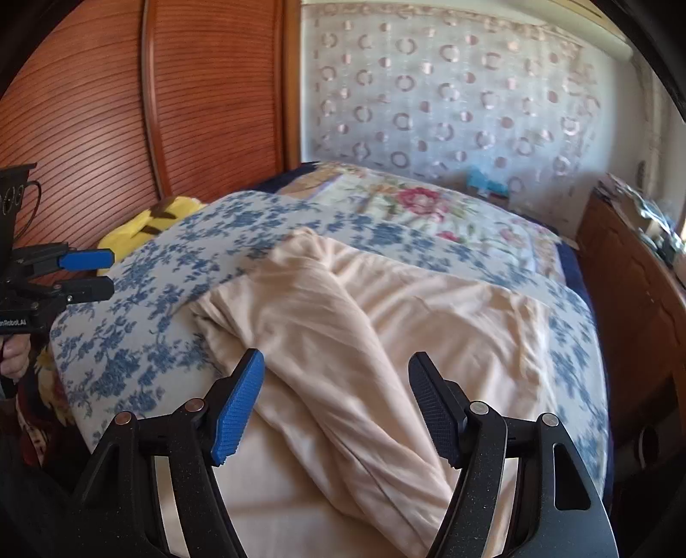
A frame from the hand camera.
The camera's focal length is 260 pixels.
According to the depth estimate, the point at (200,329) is 0.235 m from the camera.
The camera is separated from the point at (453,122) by 1.492 m.
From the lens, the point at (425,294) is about 0.251 m away.
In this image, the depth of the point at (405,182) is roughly 1.254 m.
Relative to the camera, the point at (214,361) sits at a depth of 0.210 m.
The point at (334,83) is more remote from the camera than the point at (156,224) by 1.100 m.
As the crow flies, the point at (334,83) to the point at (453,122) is 0.981 m.
